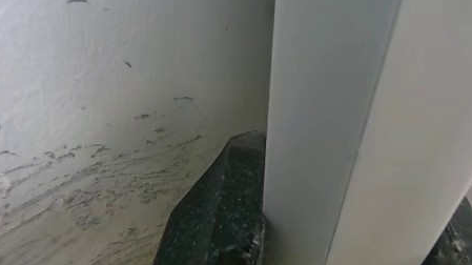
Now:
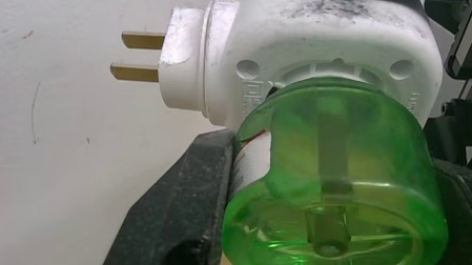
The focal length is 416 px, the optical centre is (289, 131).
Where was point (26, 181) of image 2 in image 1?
hidden
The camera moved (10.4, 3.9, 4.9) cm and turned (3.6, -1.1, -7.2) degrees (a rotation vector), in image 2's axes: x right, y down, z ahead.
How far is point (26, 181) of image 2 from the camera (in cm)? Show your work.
In image 1: hidden, so can't triangulate
Estimated depth ≈ 21.9 cm
